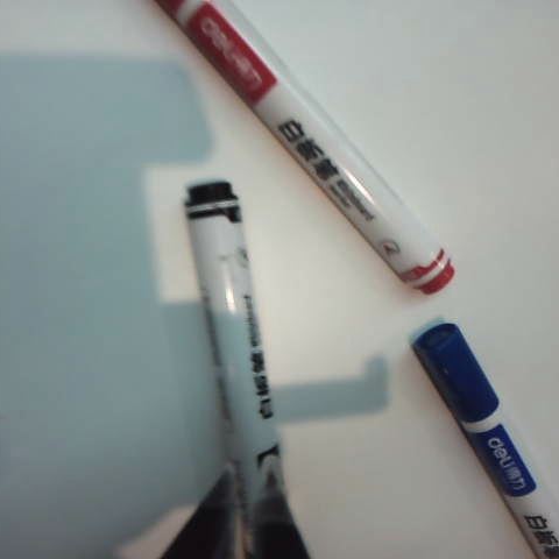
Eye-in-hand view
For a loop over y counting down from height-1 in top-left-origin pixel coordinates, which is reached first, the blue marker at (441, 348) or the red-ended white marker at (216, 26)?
the blue marker
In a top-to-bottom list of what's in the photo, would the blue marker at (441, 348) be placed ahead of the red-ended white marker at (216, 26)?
no
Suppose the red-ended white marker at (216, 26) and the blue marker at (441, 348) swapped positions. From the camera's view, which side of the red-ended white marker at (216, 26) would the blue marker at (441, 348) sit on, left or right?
left
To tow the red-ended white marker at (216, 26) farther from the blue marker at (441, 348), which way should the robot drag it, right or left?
left
